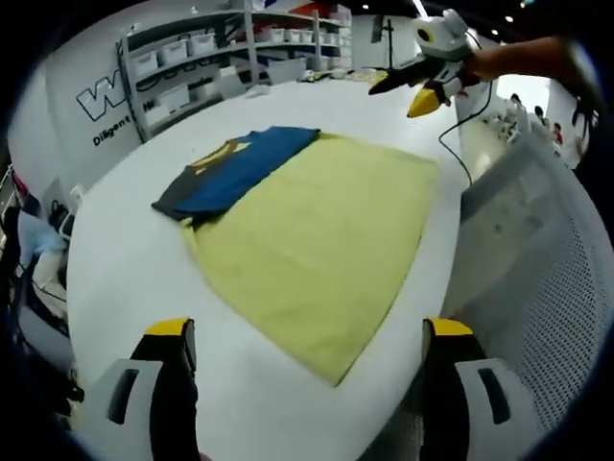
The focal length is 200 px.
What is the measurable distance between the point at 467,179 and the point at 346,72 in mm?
1418

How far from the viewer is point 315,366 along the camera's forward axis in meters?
0.13

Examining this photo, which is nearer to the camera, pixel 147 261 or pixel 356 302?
pixel 356 302

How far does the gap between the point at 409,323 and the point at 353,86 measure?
115.5 centimetres

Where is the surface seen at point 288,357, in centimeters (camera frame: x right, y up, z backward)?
(-1.8, -10.1, -13.9)

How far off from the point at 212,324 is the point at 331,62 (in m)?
4.59

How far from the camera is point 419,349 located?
0.13m

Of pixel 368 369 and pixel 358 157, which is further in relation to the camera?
pixel 358 157

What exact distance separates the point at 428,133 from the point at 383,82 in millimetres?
257

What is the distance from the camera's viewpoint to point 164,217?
26.7cm

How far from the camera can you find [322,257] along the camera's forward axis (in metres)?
0.20

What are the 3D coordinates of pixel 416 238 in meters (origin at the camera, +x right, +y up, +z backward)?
(0.118, -0.010, -0.206)

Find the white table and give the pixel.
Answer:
(125, 279)

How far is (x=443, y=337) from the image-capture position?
7.2cm

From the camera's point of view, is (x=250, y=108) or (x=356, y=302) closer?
(x=356, y=302)

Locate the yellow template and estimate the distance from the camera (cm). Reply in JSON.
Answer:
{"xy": [318, 241], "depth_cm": 21.5}

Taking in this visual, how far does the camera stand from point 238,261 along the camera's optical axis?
20.4cm

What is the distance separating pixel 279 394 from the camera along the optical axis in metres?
0.12

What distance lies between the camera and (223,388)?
4.65 inches
